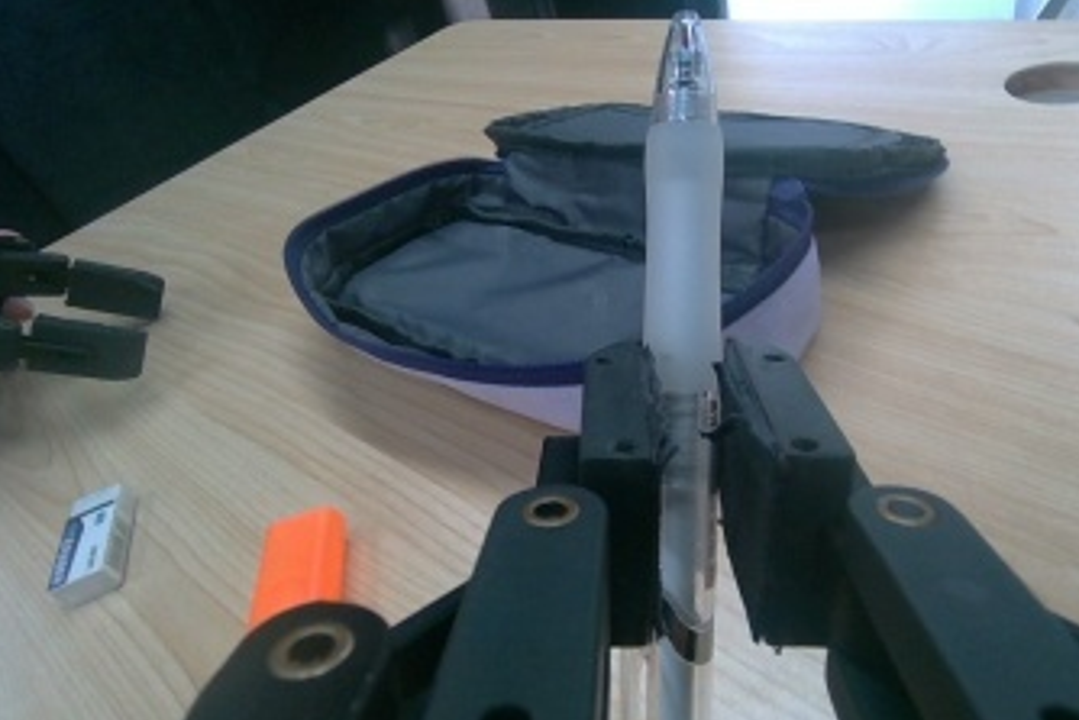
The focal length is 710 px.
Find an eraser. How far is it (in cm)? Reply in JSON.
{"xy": [95, 540], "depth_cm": 24.1}
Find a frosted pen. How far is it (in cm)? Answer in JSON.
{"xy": [680, 334], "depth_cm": 9.5}
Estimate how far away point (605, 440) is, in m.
0.078
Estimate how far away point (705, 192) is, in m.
0.098
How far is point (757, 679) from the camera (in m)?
0.171
